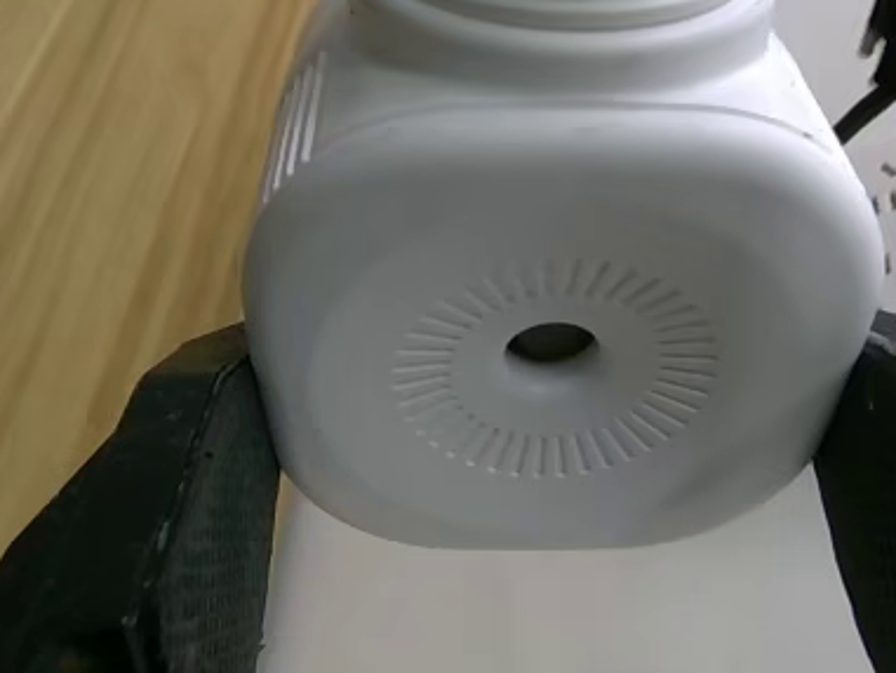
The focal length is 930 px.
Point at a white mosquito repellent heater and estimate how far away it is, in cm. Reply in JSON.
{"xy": [565, 269], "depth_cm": 7.8}
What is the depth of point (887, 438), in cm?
7.9
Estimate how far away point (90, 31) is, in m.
0.41
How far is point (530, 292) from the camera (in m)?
0.08
